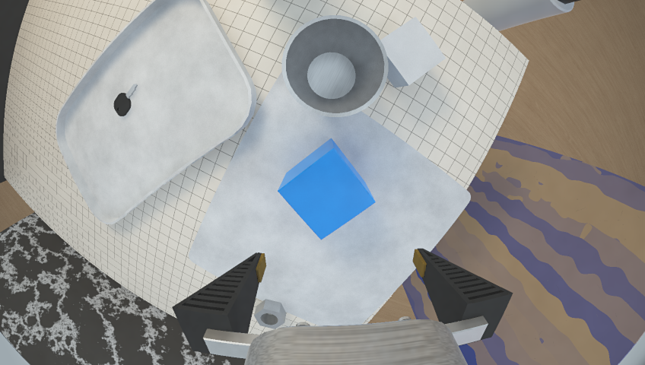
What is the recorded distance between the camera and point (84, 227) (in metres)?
0.31

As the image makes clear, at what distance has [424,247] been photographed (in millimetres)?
313

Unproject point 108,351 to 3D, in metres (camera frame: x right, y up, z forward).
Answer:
(-0.438, -0.346, 0.323)

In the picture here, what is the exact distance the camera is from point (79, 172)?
10.83 inches

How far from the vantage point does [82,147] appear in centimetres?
26.6

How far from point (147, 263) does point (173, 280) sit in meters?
0.05

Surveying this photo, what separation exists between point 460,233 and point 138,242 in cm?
81.5

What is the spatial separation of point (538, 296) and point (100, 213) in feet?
2.64

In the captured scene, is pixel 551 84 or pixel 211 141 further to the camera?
pixel 551 84

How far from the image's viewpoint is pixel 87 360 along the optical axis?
274mm

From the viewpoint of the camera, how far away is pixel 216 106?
0.26 metres

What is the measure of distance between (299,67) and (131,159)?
0.24m

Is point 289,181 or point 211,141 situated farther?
point 211,141

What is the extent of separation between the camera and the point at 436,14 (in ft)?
0.75

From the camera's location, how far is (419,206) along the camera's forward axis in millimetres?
295

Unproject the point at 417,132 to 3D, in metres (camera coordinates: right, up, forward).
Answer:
(0.105, 0.055, 0.270)

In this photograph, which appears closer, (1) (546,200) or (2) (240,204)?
(2) (240,204)
